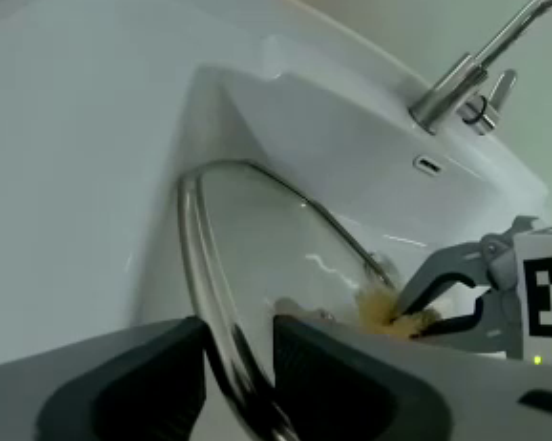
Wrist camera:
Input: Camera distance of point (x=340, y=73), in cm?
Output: It's roughly 30 cm from the lens.
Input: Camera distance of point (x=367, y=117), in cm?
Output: It's roughly 29 cm from the lens.
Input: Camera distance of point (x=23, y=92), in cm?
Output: It's roughly 11 cm from the lens.
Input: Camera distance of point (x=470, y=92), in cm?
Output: It's roughly 31 cm from the lens.
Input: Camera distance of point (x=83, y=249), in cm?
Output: It's roughly 10 cm from the lens.
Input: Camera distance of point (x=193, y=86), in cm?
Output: It's roughly 19 cm from the lens.
